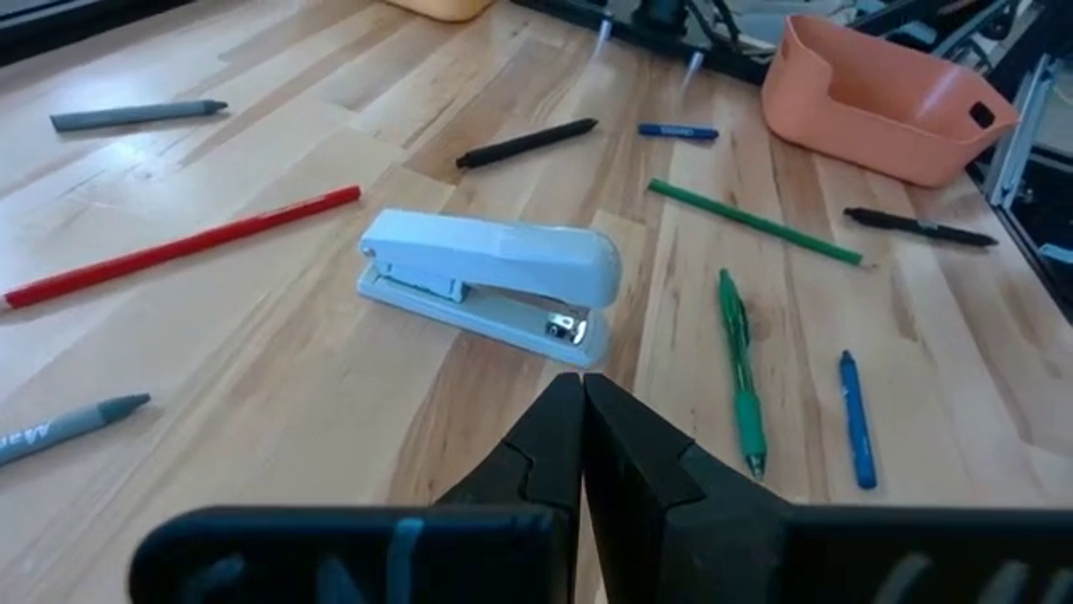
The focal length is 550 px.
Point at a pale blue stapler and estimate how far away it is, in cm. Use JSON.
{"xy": [448, 260], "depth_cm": 24.1}
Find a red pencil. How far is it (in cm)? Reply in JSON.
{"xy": [76, 279], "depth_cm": 22.6}
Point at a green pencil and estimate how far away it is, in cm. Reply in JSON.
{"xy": [755, 220], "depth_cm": 38.8}
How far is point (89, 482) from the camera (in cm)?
17.8
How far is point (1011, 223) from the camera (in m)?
0.500
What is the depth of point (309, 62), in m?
0.407
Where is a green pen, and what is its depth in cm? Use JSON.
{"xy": [735, 319], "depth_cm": 30.5}
